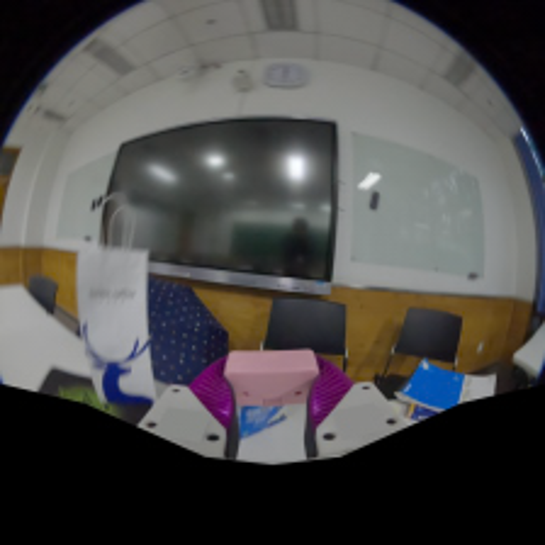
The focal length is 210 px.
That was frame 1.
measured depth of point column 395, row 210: 4.2 ft
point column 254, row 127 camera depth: 4.0 ft
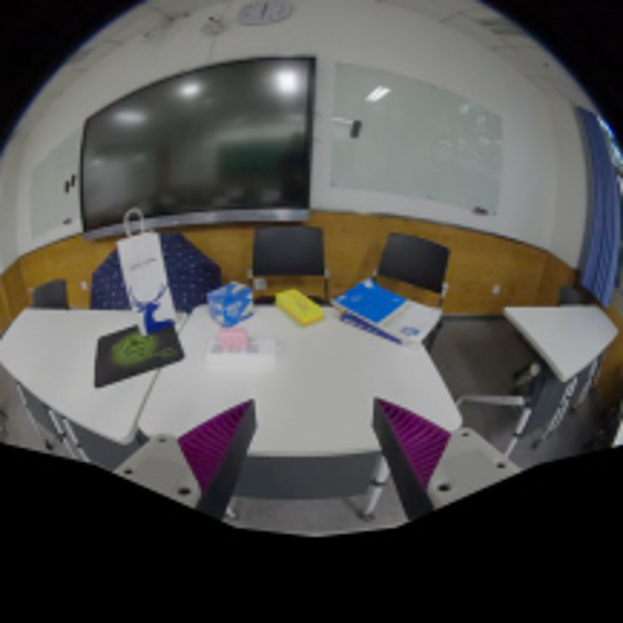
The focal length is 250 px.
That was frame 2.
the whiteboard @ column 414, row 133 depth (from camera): 4.3 ft
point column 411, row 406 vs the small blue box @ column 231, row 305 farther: The small blue box @ column 231, row 305
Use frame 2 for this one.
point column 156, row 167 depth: 4.0 ft
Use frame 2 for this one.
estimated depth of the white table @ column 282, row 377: 1.8 ft
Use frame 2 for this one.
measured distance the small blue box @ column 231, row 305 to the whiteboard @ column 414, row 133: 5.4 ft
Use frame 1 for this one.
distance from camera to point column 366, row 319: 4.4 ft
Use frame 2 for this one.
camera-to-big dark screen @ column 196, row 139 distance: 3.8 ft
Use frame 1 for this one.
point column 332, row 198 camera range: 3.9 ft
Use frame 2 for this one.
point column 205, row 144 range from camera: 3.9 ft
